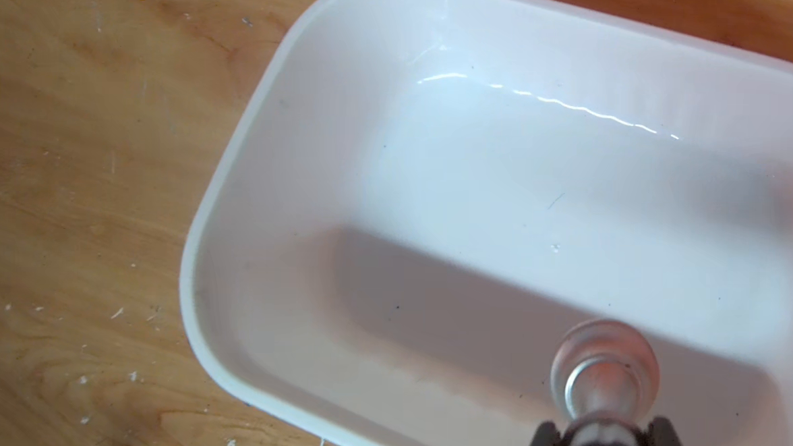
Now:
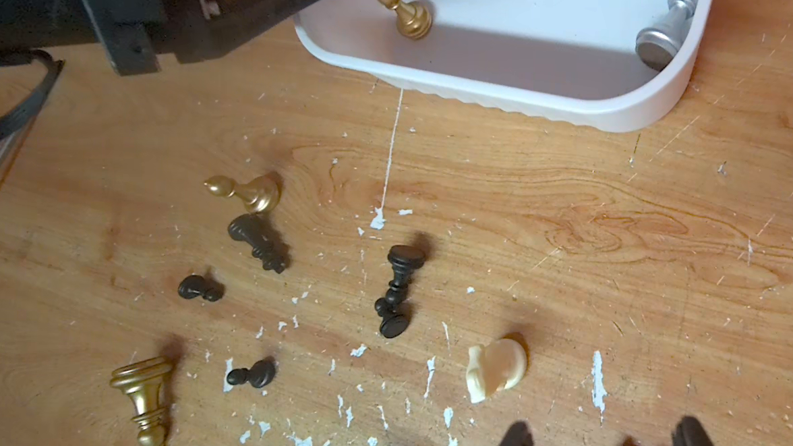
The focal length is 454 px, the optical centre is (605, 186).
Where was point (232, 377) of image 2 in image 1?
out of view
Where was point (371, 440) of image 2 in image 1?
out of view
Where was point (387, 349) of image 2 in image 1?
out of view
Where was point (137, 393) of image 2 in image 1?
out of view
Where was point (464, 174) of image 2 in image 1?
out of view
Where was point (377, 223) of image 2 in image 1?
out of view
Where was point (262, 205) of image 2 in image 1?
out of view
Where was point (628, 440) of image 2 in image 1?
out of view
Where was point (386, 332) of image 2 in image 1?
out of view
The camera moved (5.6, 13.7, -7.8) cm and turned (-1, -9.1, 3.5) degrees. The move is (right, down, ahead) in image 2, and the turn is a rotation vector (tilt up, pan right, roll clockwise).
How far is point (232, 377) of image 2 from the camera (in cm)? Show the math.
Match in image 1: out of view, so can't triangulate
Depth ~ 27.7 cm
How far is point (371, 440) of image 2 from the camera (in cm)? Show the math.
Match in image 1: out of view, so can't triangulate
Depth ~ 27.0 cm
